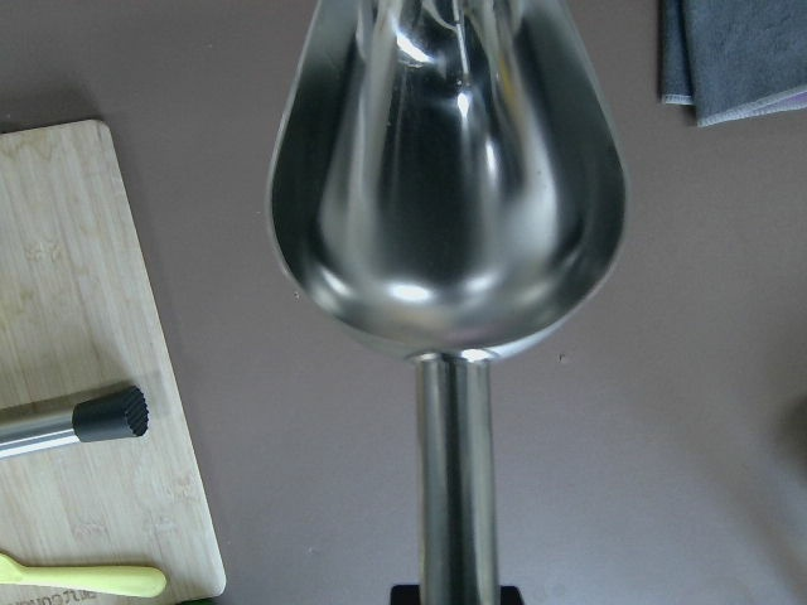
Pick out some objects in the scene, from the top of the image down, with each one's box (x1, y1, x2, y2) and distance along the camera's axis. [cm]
- dark gray cloth: [663, 0, 807, 126], 38.4 cm
- wooden cutting board: [0, 121, 224, 605], 36.6 cm
- metal muddler: [0, 387, 149, 459], 35.3 cm
- yellow-green spatula: [0, 553, 166, 597], 40.0 cm

